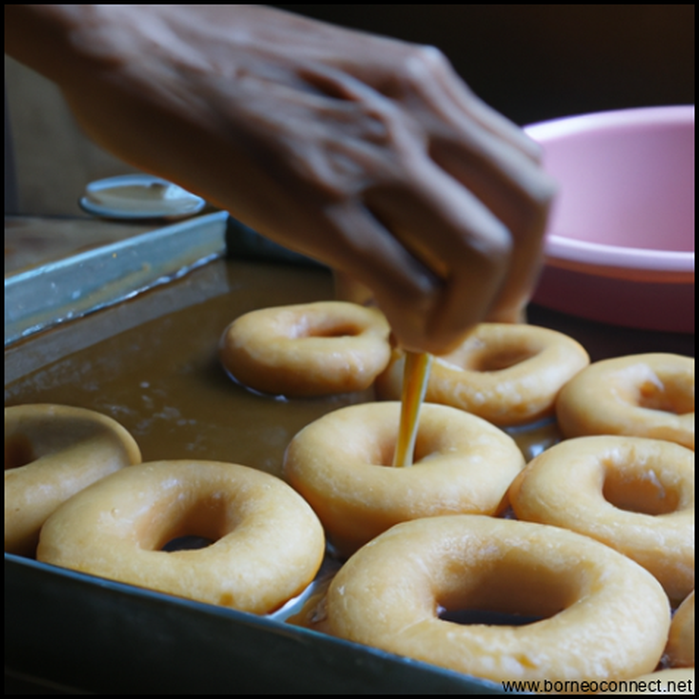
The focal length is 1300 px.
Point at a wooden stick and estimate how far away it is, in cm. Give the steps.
Location: (411, 406)
Edge pixels: (401, 466), (419, 353)
Apparent span = √((419 - 401)² + (466 - 353)²) = 114 px
Physical span ≈ 3.6 cm
Distance = focal length · physical span / apparent span = 1300 · 3.6 / 114 = 41.1 cm
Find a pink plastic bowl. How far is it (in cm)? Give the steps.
Location: (623, 218)
Edge pixels: (620, 112), (626, 323)
Apparent span = √((626 - 620)² + (323 - 112)²) = 211 px
Physical span ≈ 10.2 cm
Distance = focal length · physical span / apparent span = 1300 · 10.2 / 211 = 62.8 cm
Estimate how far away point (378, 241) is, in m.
0.280
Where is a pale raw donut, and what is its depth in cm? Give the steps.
Location: (510, 583)
Edge pixels: (334, 580), (668, 618)
Apparent span = √((668 - 334)² + (618 - 580)²) = 336 px
Physical span ≈ 9.4 cm
Distance = focal length · physical span / apparent span = 1300 · 9.4 / 336 = 36.4 cm
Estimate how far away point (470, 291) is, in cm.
28.5
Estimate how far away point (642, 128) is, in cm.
63.1
